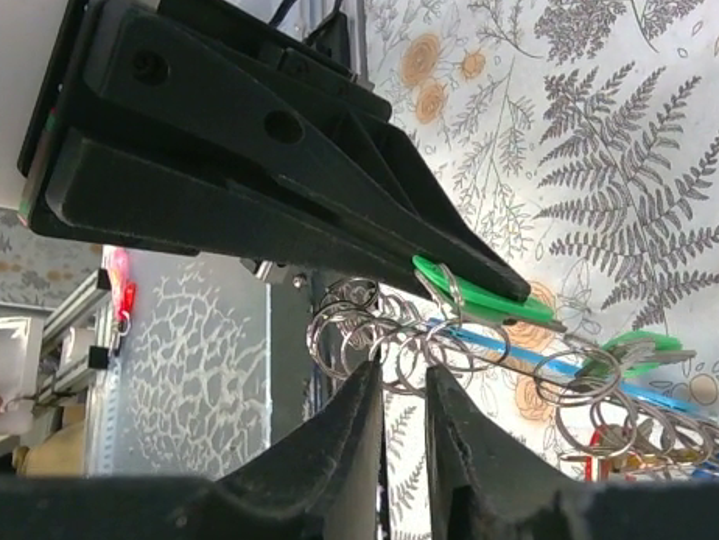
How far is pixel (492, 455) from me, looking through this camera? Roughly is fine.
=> 3 inches
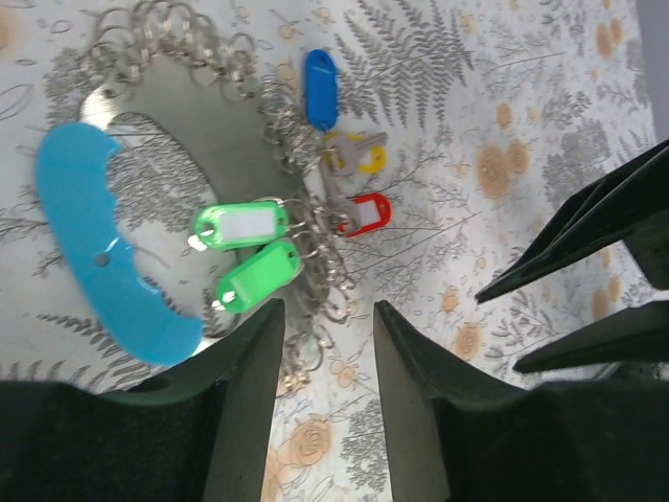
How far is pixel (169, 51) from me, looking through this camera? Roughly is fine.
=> 8 inches
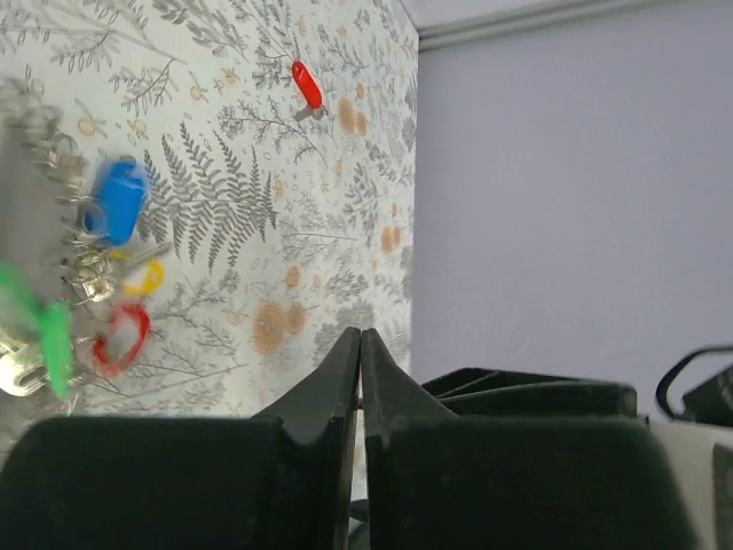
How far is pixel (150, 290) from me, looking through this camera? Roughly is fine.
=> 11 inches
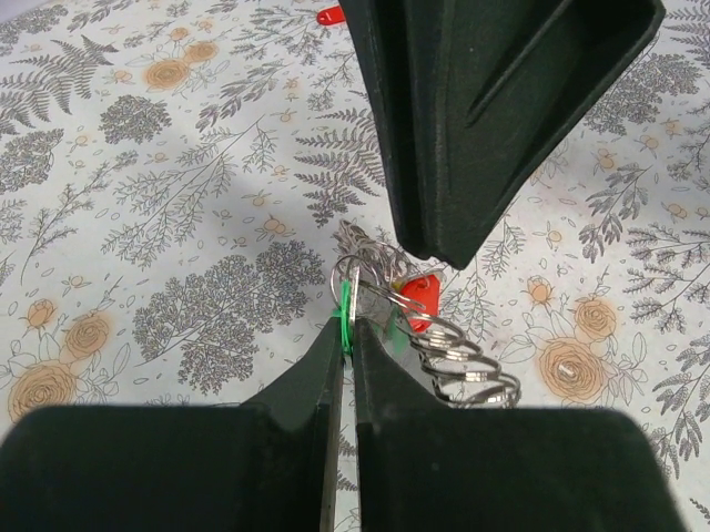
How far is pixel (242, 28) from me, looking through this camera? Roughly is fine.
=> 17 inches
